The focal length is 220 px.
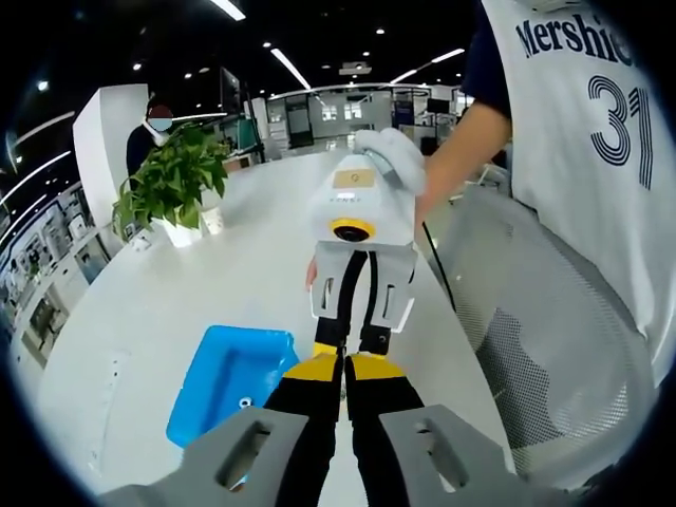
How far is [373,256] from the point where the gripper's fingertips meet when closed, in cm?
8.8

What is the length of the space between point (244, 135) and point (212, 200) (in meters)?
1.184

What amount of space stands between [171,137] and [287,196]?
464 mm

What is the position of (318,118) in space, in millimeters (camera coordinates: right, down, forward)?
(-615, -3573, 5040)

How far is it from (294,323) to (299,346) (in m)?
0.042

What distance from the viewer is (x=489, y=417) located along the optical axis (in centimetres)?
15.2

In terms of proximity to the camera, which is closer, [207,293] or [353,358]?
[353,358]

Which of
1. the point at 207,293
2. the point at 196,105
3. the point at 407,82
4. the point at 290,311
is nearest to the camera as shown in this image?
the point at 290,311

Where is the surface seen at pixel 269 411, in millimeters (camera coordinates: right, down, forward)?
(-23, 49, 55)

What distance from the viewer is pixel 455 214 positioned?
34.6 centimetres

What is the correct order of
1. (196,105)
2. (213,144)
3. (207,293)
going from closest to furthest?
1. (207,293)
2. (213,144)
3. (196,105)

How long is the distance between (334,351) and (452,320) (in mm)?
194

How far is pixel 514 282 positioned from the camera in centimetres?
23.3

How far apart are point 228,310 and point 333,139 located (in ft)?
19.129

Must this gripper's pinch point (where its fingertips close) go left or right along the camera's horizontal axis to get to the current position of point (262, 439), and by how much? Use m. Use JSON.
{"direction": "left", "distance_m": 0.026}

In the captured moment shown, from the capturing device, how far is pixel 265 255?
0.466 metres

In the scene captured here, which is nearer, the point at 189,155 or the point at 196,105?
the point at 189,155

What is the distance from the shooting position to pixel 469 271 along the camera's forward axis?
311mm

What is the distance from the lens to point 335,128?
203.65 inches

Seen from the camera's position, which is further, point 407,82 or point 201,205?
point 407,82

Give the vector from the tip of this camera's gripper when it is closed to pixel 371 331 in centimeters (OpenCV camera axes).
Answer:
(1.9, -0.1, 4.6)

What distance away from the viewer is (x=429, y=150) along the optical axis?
13.823 ft

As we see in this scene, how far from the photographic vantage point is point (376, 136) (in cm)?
13.0

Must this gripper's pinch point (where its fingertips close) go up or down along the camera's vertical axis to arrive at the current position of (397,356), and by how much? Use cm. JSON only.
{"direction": "down", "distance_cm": 6.4}

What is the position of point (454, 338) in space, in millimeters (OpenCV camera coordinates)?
(147, 109, 251)

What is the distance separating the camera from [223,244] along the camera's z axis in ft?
1.742

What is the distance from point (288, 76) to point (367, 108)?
2.179 meters
